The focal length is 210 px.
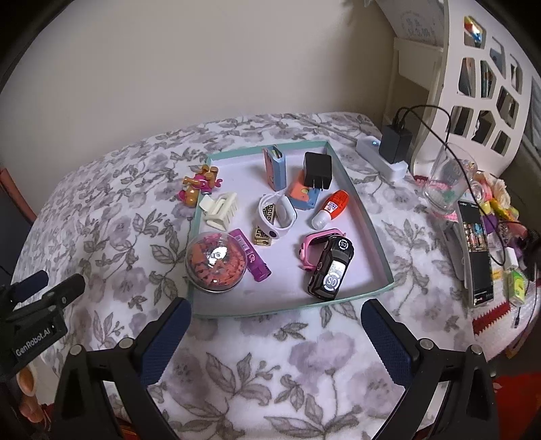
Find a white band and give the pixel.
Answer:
(279, 217)

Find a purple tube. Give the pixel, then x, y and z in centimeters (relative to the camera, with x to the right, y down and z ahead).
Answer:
[252, 254], at (-2.6, 1.9, 24.9)

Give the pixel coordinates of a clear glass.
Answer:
(448, 179)

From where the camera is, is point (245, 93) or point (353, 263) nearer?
point (353, 263)

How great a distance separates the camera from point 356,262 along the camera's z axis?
24.4 cm

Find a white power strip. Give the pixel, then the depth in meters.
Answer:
(382, 159), 0.324 meters

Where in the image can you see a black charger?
(317, 171)

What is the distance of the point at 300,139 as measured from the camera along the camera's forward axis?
414 millimetres

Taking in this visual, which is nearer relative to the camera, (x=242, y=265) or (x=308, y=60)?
(x=242, y=265)

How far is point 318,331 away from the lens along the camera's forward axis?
8.02 inches

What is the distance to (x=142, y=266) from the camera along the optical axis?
265mm

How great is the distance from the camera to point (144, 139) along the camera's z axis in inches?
20.51

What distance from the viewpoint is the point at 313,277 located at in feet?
0.726

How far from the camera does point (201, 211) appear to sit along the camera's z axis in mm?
285

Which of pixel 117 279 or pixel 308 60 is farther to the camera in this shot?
pixel 308 60

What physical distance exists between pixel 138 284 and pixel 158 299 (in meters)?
0.046

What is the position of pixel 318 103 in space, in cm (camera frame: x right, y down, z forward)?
(12.7, -38.8, 49.8)

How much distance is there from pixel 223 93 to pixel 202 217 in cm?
41.7

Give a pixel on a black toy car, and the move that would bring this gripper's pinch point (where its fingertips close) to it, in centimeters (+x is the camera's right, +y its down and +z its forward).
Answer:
(330, 271), offset (5.5, -0.3, 7.4)

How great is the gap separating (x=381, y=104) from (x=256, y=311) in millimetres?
656

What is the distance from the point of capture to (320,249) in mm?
257

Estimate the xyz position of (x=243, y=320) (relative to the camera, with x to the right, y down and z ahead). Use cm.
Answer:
(-3.4, 9.1, 21.7)

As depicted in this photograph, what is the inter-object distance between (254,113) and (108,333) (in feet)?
2.017
